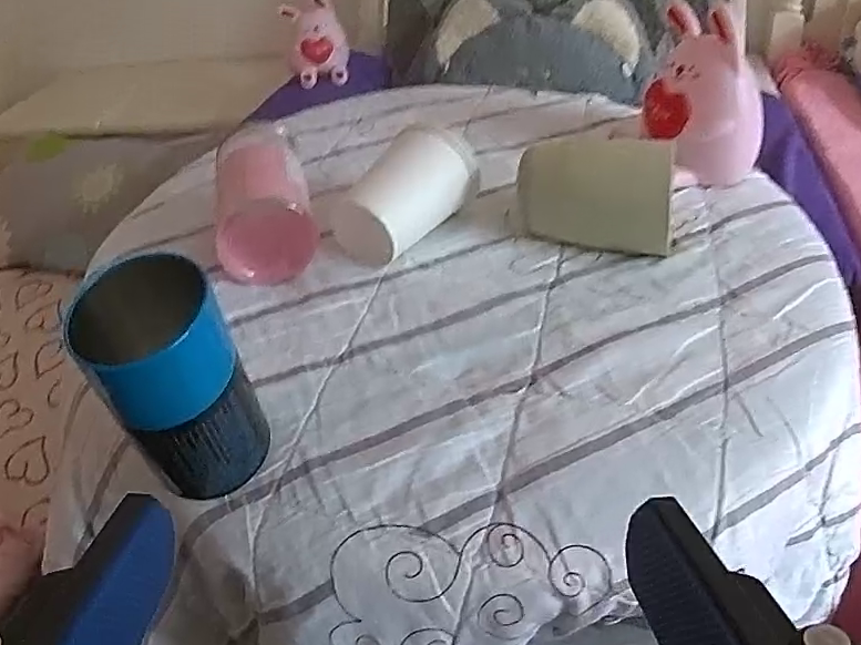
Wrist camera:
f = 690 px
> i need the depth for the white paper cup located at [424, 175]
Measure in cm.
Around 44.7 cm.
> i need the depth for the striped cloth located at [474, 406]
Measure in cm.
Around 34.6 cm.
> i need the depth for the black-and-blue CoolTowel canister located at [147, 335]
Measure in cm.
Around 27.2 cm.
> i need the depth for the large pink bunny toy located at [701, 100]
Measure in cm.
Around 47.2 cm.
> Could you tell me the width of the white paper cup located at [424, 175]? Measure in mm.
It measures about 58 mm.
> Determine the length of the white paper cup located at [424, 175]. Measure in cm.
11.3 cm.
